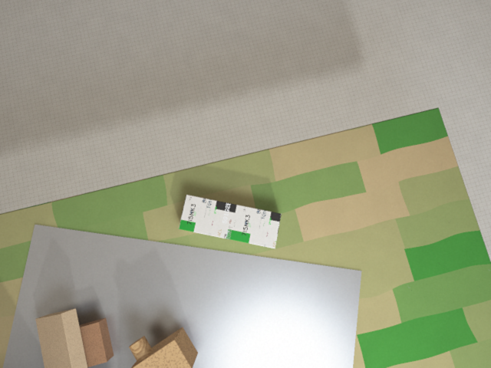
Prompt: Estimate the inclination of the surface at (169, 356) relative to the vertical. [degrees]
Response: 90 deg

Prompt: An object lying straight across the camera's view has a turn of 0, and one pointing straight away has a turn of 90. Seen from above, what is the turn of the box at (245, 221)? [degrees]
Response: 11 deg

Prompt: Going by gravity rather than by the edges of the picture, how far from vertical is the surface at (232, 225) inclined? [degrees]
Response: 90 deg

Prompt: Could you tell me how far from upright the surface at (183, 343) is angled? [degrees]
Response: 0 deg

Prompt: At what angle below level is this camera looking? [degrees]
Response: 82 deg

